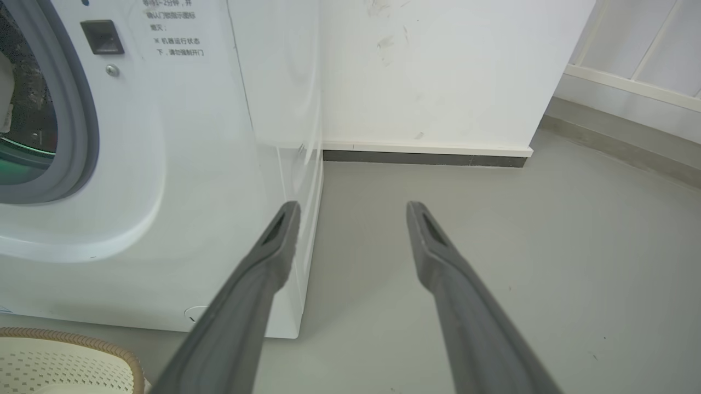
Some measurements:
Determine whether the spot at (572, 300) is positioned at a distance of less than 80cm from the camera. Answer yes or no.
yes
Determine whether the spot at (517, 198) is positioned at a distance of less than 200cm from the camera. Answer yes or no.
yes
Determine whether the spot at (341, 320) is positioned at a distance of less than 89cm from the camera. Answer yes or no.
yes
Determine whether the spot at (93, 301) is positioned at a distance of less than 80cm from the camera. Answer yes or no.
yes
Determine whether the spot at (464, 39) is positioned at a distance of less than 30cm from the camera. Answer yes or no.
no
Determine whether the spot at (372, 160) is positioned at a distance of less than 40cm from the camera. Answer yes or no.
no
